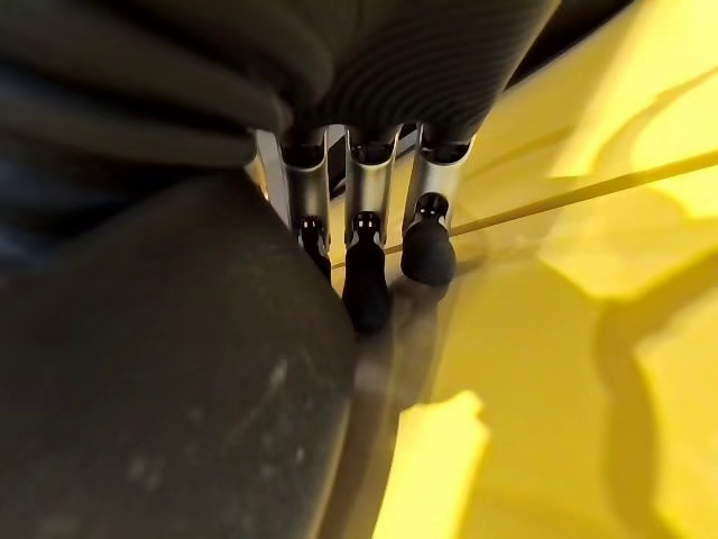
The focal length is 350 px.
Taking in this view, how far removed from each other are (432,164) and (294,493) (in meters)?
0.096

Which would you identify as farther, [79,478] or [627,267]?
[627,267]

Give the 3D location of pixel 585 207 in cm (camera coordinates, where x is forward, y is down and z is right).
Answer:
(12.6, -2.8, 8.6)

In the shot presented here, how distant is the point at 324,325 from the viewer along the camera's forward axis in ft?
0.245

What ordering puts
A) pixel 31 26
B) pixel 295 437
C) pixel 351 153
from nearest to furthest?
1. pixel 31 26
2. pixel 295 437
3. pixel 351 153

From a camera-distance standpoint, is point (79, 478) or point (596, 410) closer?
point (79, 478)

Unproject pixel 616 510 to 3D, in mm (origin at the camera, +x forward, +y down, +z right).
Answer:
(76, 48, 59)

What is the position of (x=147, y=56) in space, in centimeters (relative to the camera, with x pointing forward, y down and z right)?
(4.4, -2.8, -2.4)

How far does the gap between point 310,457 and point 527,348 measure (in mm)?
80

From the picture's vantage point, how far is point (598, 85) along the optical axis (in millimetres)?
156

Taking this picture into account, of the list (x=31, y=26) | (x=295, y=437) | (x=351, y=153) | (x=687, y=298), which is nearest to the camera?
(x=31, y=26)

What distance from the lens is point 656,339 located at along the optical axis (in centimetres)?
8.7

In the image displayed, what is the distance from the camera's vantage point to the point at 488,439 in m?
0.105

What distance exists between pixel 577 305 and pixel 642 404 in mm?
33

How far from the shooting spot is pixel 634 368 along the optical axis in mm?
87

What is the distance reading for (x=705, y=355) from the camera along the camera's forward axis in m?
0.078

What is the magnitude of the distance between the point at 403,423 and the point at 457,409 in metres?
0.022

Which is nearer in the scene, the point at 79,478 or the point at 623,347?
the point at 79,478

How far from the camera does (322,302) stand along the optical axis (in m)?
0.076

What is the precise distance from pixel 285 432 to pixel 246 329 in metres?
0.019

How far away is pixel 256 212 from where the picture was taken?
0.069 meters

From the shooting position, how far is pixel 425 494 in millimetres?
110

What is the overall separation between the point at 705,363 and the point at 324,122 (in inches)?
3.91
